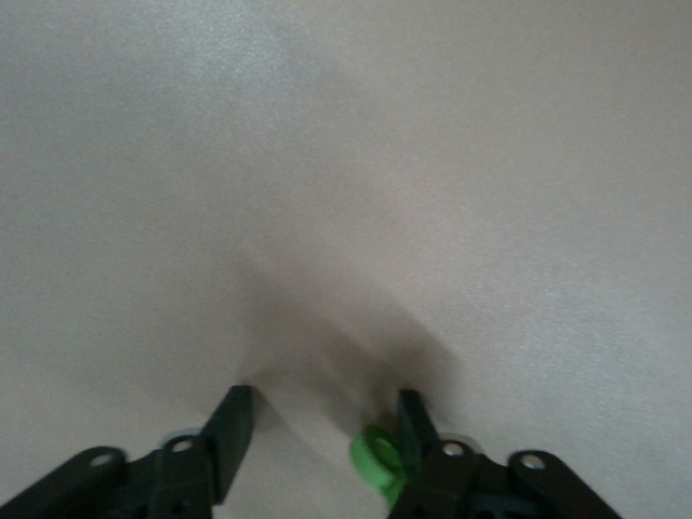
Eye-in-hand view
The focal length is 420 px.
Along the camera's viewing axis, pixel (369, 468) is 0.14 meters out.
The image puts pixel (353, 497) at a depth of 0.16 meters.
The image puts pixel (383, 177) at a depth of 0.14 meters.
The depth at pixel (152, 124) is 0.14 meters.
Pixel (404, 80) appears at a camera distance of 0.14 meters.
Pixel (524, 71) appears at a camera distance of 0.14 meters.
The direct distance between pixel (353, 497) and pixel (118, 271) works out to 0.12 meters.
